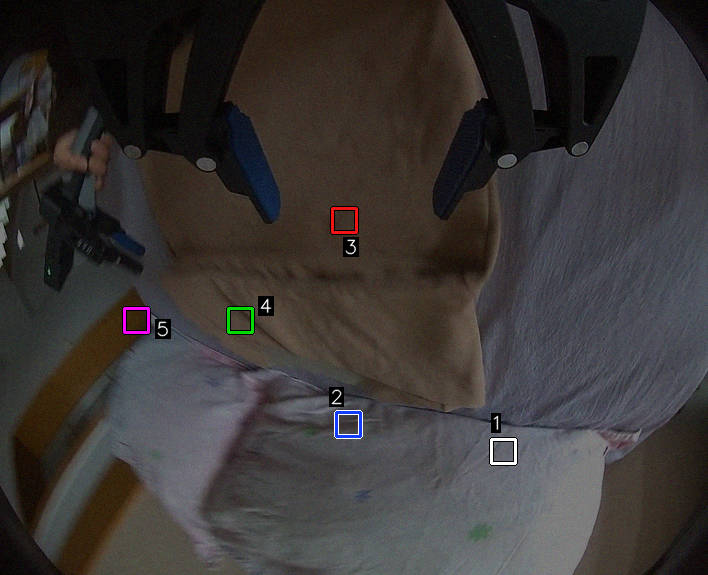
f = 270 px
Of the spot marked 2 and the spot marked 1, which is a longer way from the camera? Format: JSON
{"answer": "spot marked 2"}
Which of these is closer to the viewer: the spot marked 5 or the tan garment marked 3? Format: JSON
{"answer": "tan garment marked 3"}
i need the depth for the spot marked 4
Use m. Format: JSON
{"answer_m": 0.355}
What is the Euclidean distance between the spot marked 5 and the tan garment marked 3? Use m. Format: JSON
{"answer_m": 2.003}
